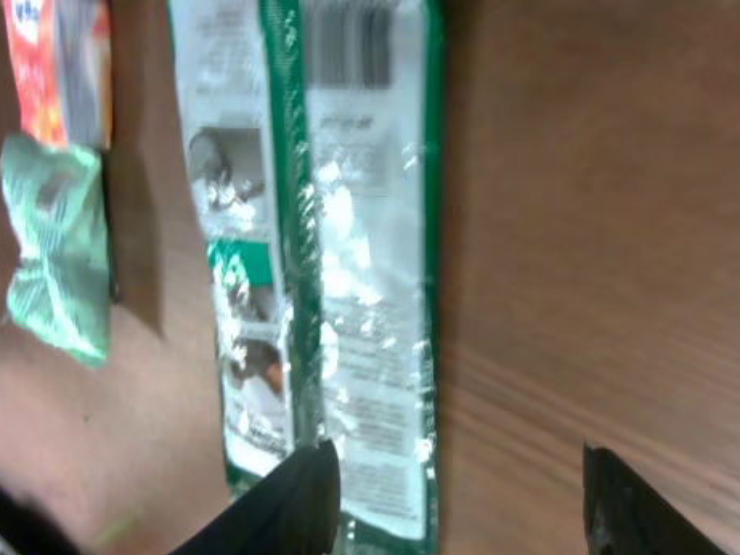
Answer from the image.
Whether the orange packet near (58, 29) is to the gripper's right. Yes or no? No.
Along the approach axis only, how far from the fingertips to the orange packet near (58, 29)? About 19.9 cm.
